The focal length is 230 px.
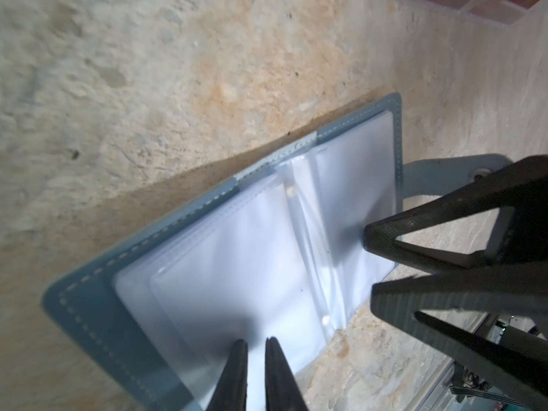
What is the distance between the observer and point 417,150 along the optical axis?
16.3cm

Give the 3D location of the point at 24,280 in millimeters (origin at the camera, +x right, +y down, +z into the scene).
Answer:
(-66, 18, 54)

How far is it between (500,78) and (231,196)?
0.902 feet

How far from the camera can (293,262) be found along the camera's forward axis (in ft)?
0.34

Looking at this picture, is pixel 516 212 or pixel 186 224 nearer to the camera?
pixel 186 224

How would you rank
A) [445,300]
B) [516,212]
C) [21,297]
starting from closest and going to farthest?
[21,297] → [445,300] → [516,212]

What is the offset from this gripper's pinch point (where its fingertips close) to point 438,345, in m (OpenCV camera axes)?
(0.075, -0.003, 0.005)

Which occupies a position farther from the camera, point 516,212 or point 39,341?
point 516,212

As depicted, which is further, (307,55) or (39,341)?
(307,55)

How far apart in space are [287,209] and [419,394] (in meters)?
0.29

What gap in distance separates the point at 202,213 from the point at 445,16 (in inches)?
7.28

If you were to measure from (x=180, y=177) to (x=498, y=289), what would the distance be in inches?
4.19

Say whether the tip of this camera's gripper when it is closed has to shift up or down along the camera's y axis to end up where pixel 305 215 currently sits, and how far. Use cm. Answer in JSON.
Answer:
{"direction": "up", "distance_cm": 5.1}

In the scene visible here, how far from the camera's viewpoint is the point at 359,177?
0.12 m

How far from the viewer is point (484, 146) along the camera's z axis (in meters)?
0.23

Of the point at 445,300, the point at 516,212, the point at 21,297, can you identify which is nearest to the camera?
the point at 21,297

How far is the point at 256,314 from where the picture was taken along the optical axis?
94 millimetres

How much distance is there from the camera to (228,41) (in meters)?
0.08

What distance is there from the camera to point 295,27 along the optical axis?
0.304 ft

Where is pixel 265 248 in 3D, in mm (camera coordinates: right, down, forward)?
(-4, 17, 92)

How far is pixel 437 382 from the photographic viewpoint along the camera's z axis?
28.1 cm

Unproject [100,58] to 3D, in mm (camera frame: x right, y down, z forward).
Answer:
(-46, -36, 58)

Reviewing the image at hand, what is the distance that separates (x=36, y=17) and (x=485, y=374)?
0.17 meters

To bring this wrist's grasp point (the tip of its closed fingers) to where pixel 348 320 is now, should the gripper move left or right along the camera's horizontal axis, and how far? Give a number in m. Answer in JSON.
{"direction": "right", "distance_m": 0.053}

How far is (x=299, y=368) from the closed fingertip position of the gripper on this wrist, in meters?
0.04

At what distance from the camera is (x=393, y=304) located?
9.6 cm
